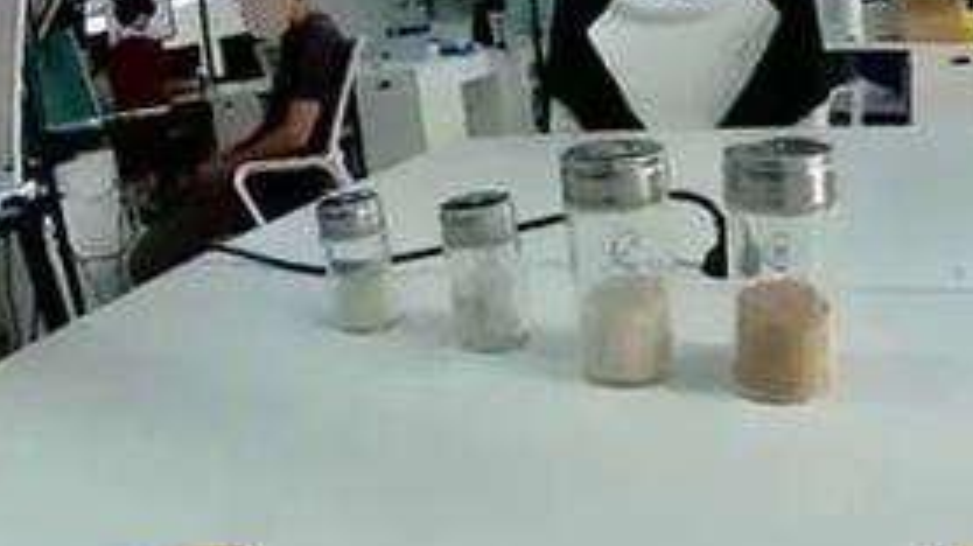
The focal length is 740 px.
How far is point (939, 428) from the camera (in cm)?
31.5
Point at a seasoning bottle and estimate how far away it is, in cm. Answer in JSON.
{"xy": [614, 180], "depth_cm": 36.5}
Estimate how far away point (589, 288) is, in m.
0.39
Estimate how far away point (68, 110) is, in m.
1.53
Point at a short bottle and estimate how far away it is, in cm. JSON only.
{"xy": [481, 243], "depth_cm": 43.2}
